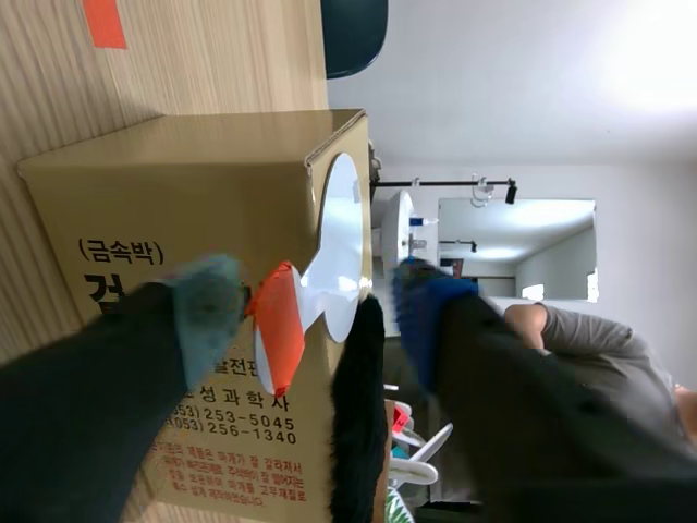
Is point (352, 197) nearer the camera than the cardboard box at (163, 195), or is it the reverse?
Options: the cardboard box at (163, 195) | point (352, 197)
the cardboard box at (163, 195)
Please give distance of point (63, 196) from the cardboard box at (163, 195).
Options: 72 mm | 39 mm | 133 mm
39 mm
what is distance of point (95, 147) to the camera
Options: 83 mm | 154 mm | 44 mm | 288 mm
154 mm
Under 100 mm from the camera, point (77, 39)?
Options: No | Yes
No
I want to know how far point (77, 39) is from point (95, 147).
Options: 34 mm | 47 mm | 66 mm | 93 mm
47 mm
